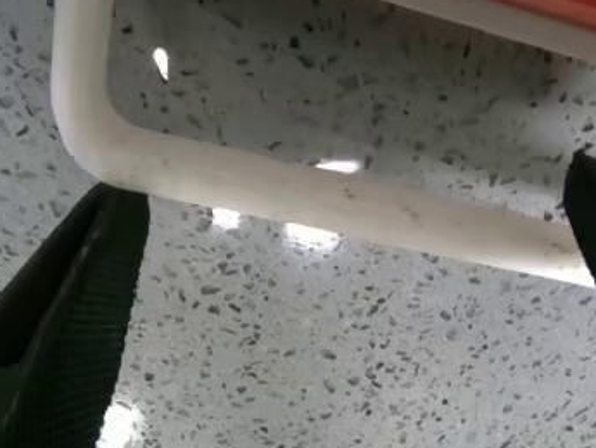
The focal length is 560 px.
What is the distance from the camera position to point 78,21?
11.8cm

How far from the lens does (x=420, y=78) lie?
5.43 inches

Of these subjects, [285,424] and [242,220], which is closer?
[242,220]

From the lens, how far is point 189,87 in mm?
137

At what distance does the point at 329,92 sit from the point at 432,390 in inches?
4.20

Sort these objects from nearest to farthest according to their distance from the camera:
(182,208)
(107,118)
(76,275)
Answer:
(76,275), (107,118), (182,208)

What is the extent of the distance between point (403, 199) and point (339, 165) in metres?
0.027

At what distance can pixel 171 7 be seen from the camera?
128 millimetres

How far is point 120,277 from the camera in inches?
3.93

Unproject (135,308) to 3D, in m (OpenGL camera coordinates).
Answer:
(-0.048, -0.025, -0.166)

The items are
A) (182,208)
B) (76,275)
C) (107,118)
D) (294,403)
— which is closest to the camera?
(76,275)

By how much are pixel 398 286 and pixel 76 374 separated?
104 millimetres

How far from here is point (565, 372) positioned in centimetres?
18.5

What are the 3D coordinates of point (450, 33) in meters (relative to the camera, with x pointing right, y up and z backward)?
(0.037, 0.046, -0.133)

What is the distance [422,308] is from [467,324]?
0.016m

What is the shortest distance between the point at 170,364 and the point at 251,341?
2.7 cm

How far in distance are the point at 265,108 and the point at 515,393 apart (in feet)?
0.423

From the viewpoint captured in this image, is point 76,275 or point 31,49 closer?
point 76,275

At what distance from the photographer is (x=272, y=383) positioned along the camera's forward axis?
0.182m

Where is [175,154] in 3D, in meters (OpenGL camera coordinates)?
(-0.027, 0.015, -0.123)

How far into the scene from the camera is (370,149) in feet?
0.479

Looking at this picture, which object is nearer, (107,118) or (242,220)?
(107,118)

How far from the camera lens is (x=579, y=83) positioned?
140 millimetres
